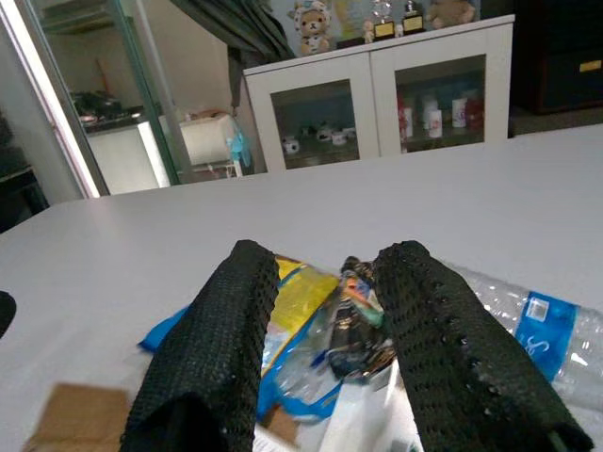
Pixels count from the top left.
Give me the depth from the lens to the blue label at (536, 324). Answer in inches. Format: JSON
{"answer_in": 7.7}
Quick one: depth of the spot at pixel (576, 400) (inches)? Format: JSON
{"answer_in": 7.5}
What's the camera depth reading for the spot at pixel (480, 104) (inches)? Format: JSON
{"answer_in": 39.7}
